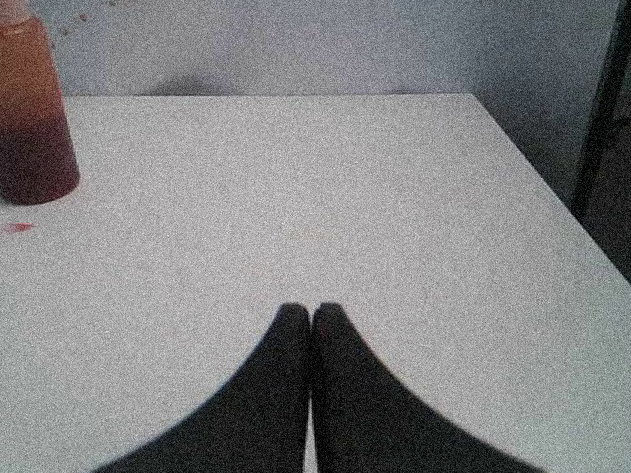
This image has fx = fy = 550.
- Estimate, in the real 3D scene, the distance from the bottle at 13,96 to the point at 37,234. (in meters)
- 0.117 metres
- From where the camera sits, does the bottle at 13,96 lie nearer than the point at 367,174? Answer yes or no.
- yes
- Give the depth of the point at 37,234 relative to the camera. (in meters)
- 0.451 metres from the camera.
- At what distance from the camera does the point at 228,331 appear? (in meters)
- It's about 0.368 metres away.
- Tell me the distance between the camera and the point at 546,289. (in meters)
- 0.416 metres.
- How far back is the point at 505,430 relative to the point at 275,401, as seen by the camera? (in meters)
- 0.238 metres more distance.
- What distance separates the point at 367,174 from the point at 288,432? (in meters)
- Close to 0.495 metres.
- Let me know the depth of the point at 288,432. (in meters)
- Somewhere near 0.068 metres.
